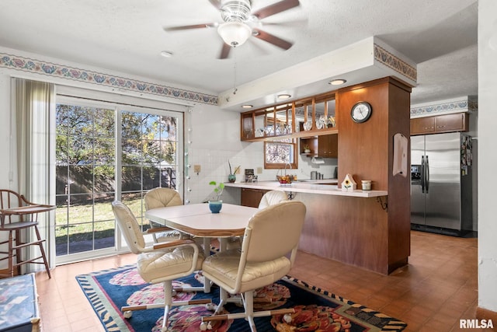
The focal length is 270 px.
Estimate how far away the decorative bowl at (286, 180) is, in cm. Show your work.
Endpoints: (277, 180), (294, 178)
Real size ≈ 28.4 cm
Apparent size = √((294 - 277)² + (180 - 178)²) = 17 px
Depth = focal length × real size / apparent size = 270 × 28.4 / 17 = 451.1 cm
